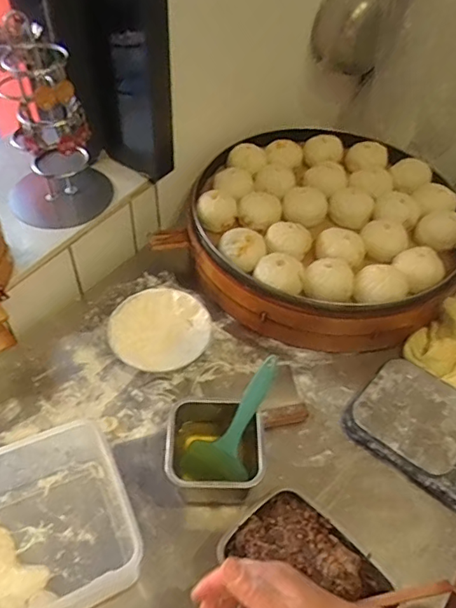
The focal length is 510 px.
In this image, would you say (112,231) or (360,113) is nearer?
(112,231)

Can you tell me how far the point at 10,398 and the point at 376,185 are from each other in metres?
0.743

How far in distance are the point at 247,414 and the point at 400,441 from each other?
0.222 metres

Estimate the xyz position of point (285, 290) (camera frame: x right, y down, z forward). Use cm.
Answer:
(8.9, -2.0, 78.4)

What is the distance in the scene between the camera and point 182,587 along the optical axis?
598 millimetres

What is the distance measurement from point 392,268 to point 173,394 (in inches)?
15.34

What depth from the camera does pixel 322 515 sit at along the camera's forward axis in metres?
0.595

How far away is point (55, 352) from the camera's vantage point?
2.647 ft

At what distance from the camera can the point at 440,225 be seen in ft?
2.961

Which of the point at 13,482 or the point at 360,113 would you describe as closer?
the point at 13,482

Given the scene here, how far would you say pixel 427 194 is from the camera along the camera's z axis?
3.113 ft

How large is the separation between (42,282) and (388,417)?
60.9cm

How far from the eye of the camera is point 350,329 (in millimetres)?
801

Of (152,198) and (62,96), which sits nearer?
(62,96)

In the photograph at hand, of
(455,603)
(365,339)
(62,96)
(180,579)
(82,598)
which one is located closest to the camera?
(82,598)

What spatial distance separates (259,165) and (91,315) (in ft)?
1.405

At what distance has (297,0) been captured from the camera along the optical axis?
120.0cm

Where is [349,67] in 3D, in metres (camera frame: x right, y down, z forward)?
(0.242, -0.470, 1.034)

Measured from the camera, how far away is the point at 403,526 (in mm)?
661

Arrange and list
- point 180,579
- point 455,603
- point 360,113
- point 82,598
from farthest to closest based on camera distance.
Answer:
point 455,603 > point 360,113 > point 180,579 > point 82,598

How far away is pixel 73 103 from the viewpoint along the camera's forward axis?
0.754 meters

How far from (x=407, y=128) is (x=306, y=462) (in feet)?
3.246

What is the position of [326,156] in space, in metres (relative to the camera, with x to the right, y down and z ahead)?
(0.196, -0.293, 1.030)
